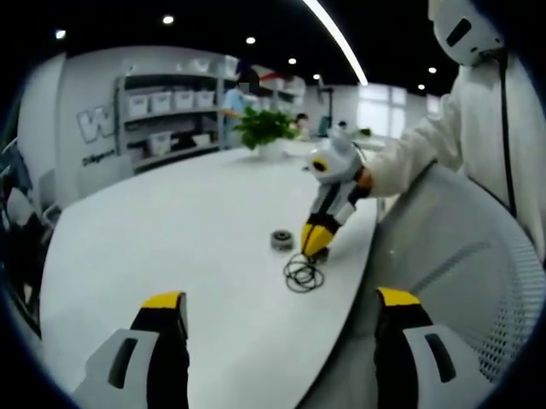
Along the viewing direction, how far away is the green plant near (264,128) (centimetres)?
~86.7 centimetres
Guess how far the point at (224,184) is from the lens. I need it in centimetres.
~62.8 centimetres
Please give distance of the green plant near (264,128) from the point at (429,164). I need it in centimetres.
~77.7 centimetres
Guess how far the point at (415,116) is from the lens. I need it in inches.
~129.9 inches
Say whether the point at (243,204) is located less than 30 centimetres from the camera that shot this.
nope
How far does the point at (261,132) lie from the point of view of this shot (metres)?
~0.879 metres
